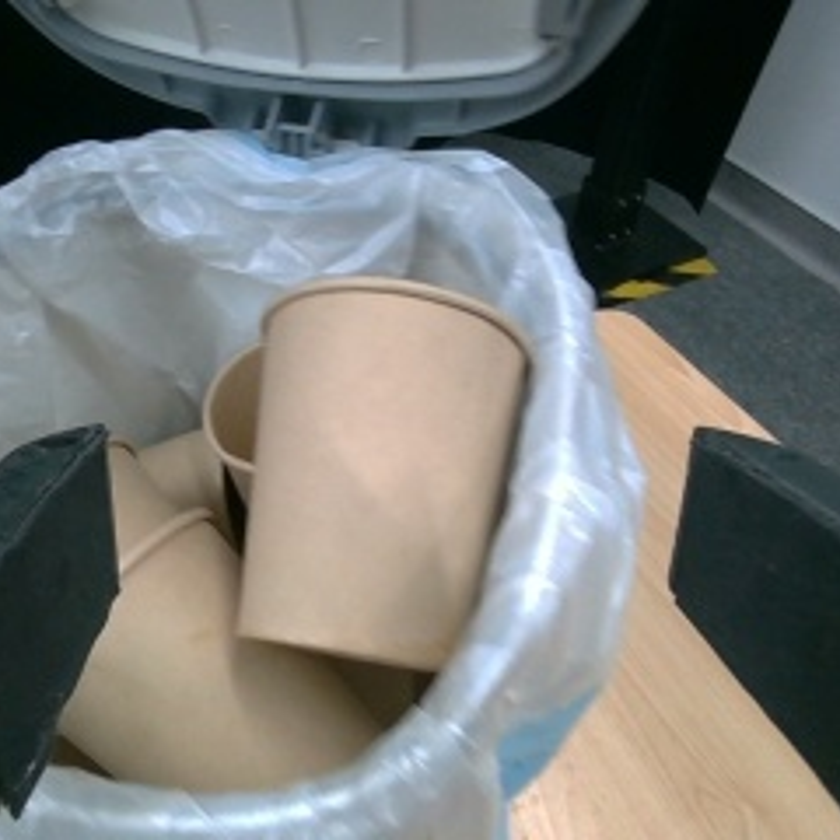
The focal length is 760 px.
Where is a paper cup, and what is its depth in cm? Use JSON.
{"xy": [393, 372], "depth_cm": 16.9}
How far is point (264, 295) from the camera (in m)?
0.260
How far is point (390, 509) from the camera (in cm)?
16.2
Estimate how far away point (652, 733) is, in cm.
35.6
